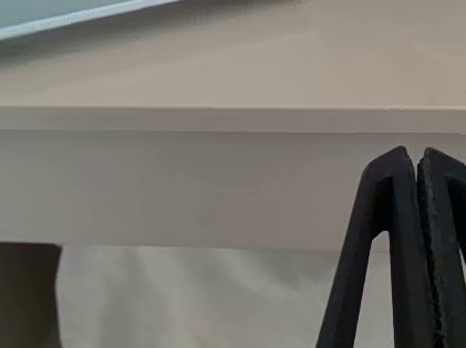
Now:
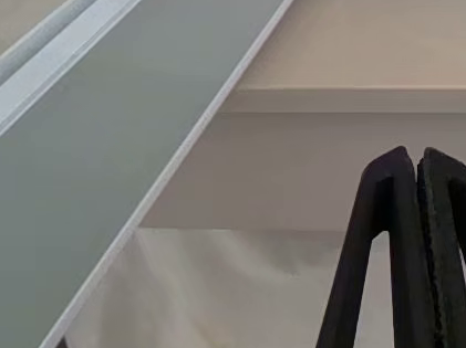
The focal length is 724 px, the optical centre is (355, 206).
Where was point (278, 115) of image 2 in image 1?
[280, 134]
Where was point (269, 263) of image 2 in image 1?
[271, 277]
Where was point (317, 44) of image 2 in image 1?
[320, 61]
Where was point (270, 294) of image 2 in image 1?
[272, 309]
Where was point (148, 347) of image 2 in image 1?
out of view
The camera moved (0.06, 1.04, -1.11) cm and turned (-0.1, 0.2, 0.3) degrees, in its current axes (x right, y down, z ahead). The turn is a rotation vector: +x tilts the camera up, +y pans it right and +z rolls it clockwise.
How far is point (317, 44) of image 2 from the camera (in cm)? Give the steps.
Match in image 1: (320, 61)
Lens distortion: small
Without the rotation = (320, 61) rotated by (0.1, -0.2, -0.3) degrees = (317, 60)
Disparity in y = 60 − 44 = 16 px
Pixels from centre = 60 − 206 = -146 px
Depth = (focal length × move down − pixels from centre × move ahead) / disparity = (724 × 1.04 − (-146) × (-1.11)) / 16 = (752.96 − 162.06) / 16 = 590.9 / 16 = 36.9 cm
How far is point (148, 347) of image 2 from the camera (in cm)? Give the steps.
Match in image 1: out of view, so can't triangulate
Depth by eye ≈ 64.7 cm
